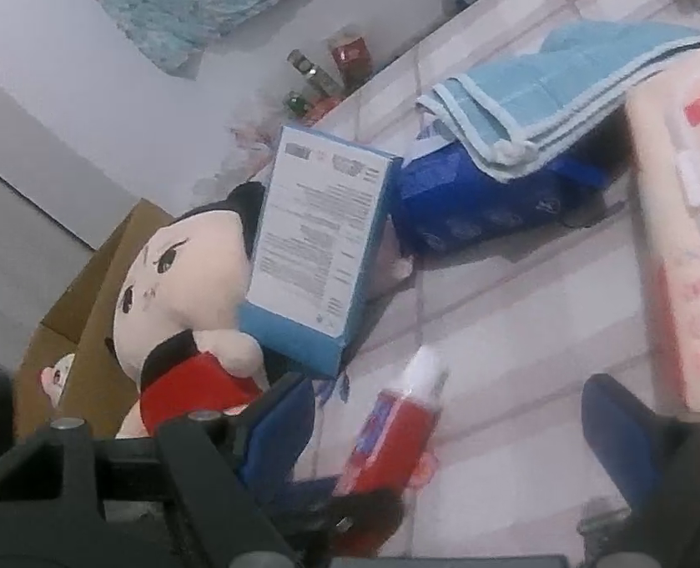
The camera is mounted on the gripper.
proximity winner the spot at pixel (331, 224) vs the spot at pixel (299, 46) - The spot at pixel (331, 224)
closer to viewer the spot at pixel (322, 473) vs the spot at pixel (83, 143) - The spot at pixel (322, 473)
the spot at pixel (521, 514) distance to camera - 0.238 metres
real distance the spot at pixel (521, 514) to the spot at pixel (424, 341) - 0.122 metres
